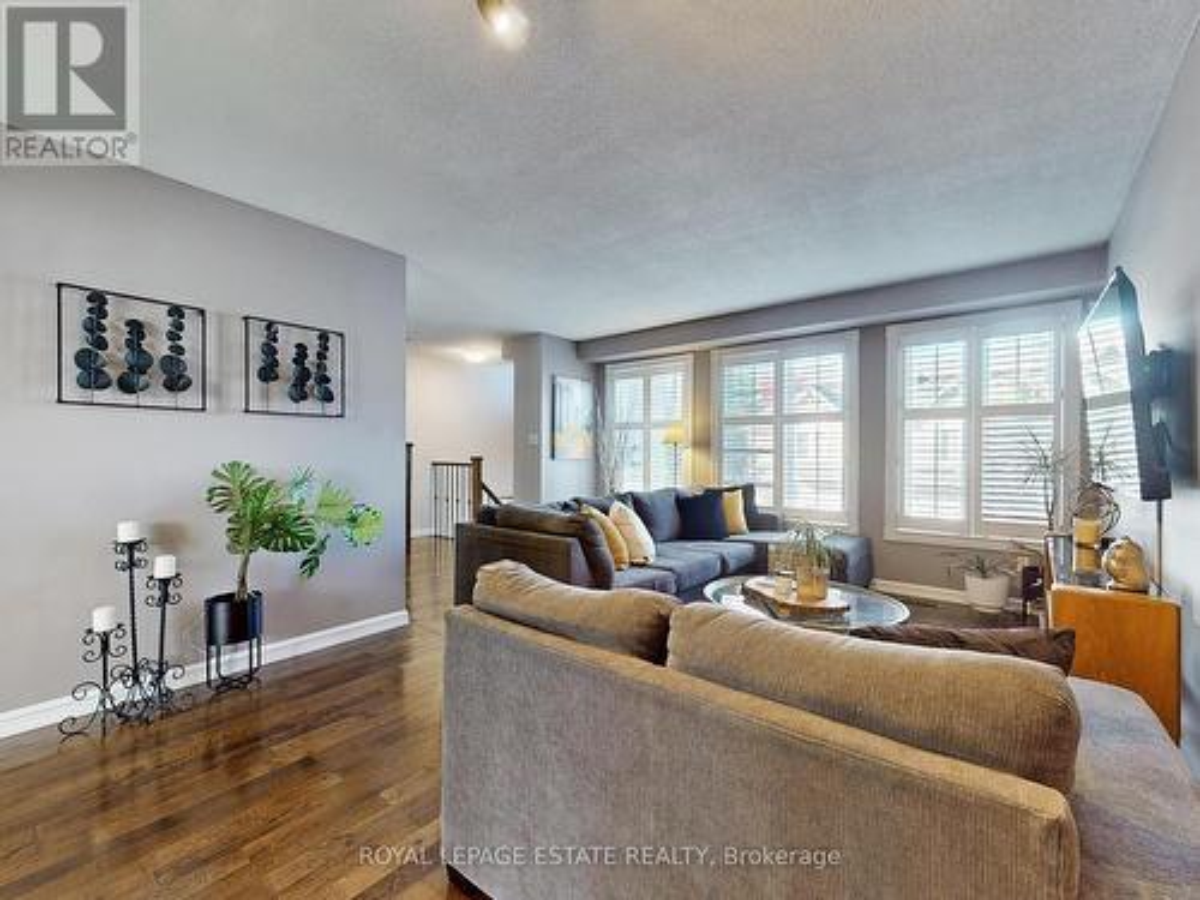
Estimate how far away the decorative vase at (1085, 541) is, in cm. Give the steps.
Opposite edges: (1087, 518), (1085, 572)
Actual span ≈ 24.4 cm
Span in the image = √((1087 - 1085)² + (572 - 518)²) = 54 px
Focal length ≈ 570 px
Distance from the camera = focal length · actual span / span in the image = 570 · 24.4 / 54 = 257.6 cm
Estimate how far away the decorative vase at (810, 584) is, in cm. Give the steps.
Opposite edges: (813, 565), (813, 603)
Actual span ≈ 17.9 cm
Span in the image = 603 - 565 = 38 px
Distance from the camera = focal length · actual span / span in the image = 570 · 17.9 / 38 = 268.5 cm
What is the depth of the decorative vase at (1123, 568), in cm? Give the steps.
Opposite edges: (1127, 535), (1127, 592)
Actual span ≈ 20.7 cm
Span in the image = 592 - 535 = 57 px
Distance from the camera = focal length · actual span / span in the image = 570 · 20.7 / 57 = 207.0 cm
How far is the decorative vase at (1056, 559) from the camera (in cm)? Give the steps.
Opposite edges: (1056, 532), (1061, 584)
Actual span ≈ 26.7 cm
Span in the image = √((1061 - 1056)² + (584 - 532)²) = 52 px
Distance from the camera = focal length · actual span / span in the image = 570 · 26.7 / 52 = 292.7 cm
